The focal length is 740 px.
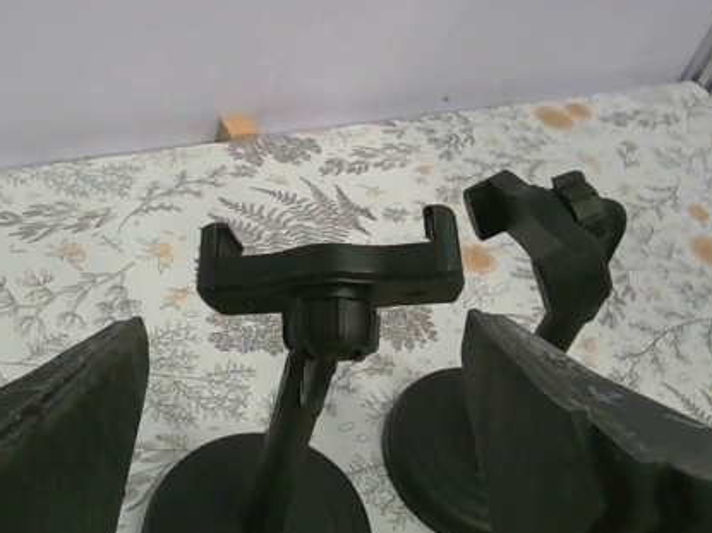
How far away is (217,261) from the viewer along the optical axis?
21.5cm

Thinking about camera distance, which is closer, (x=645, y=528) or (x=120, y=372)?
(x=645, y=528)

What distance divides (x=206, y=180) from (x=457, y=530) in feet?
1.020

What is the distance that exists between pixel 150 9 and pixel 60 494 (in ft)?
1.546

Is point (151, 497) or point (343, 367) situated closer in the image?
point (151, 497)

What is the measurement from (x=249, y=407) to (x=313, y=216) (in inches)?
7.03

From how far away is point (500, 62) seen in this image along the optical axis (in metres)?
0.719

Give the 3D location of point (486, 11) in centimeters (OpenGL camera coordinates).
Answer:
(11.7, 23.0, -66.1)

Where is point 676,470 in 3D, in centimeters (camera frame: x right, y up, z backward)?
(2.9, -1.9, -7.0)

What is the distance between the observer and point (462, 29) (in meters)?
0.666

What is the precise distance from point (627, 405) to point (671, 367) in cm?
46.8

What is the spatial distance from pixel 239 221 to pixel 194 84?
0.125m

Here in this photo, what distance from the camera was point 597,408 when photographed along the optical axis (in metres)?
0.094

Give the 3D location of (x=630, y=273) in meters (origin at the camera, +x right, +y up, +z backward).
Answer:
(0.214, -0.005, -0.590)

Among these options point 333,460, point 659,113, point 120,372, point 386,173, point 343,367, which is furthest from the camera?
point 659,113

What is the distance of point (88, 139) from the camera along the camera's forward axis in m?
0.556

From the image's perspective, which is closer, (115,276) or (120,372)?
(120,372)

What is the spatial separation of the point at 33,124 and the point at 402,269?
16.43 inches

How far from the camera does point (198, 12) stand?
0.525 metres

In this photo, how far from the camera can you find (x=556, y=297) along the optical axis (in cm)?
25.8

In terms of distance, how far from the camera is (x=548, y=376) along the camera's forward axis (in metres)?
0.107

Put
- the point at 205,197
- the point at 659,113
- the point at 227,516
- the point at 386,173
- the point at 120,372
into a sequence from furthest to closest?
the point at 659,113 → the point at 386,173 → the point at 205,197 → the point at 227,516 → the point at 120,372

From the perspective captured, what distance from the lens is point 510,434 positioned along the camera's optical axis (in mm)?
116
